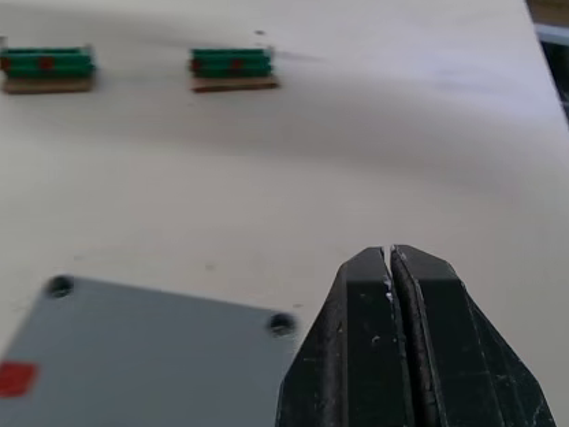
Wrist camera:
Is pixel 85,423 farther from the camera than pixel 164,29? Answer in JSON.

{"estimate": false}

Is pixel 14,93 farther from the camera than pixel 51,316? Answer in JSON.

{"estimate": true}

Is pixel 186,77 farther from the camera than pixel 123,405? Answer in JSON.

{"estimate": true}

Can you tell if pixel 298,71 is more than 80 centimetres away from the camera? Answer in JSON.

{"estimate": false}

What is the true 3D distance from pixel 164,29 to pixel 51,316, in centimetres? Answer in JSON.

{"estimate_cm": 24.8}

